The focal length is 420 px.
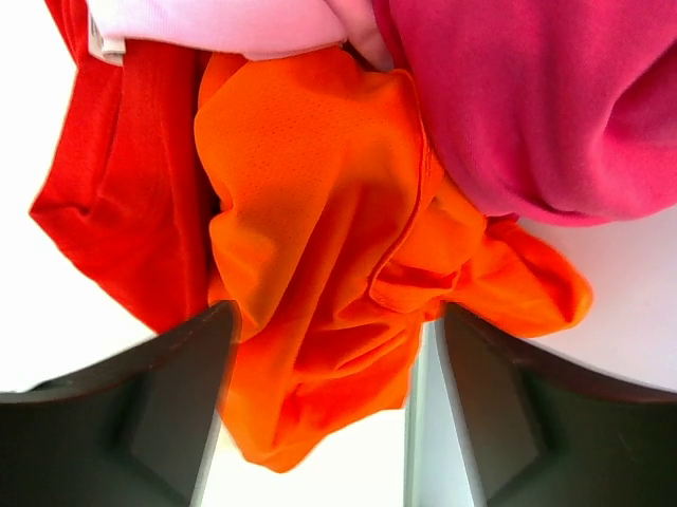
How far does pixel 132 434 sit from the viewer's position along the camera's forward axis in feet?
0.250

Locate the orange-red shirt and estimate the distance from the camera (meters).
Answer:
(318, 233), 0.151 meters

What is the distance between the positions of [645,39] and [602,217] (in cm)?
6.5

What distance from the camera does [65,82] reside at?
0.599 ft

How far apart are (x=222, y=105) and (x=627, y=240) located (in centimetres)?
24.1

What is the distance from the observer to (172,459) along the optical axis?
9.3 centimetres

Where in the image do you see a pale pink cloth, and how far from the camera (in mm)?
[234,21], 119 mm

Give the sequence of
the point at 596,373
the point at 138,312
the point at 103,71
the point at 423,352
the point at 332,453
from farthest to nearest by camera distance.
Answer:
the point at 423,352 > the point at 332,453 > the point at 138,312 > the point at 103,71 > the point at 596,373

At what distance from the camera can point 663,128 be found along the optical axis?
0.109m

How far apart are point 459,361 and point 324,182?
2.64 inches

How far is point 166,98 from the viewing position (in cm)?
14.1

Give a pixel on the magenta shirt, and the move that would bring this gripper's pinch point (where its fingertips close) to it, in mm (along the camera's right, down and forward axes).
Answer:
(550, 95), offset (55, -61, -43)

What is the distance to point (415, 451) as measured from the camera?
1.310ft

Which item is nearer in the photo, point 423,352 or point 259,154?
point 259,154

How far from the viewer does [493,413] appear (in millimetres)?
94

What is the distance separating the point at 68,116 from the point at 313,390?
0.577 feet

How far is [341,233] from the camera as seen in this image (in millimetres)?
153

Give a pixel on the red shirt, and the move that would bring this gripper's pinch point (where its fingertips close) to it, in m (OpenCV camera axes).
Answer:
(117, 180), offset (-0.079, -0.047, 0.002)

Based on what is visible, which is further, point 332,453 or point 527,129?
point 332,453

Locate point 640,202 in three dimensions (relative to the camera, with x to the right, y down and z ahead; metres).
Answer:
(0.097, -0.016, 0.130)

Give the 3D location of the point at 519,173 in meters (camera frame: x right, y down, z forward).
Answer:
(0.056, -0.024, 0.125)
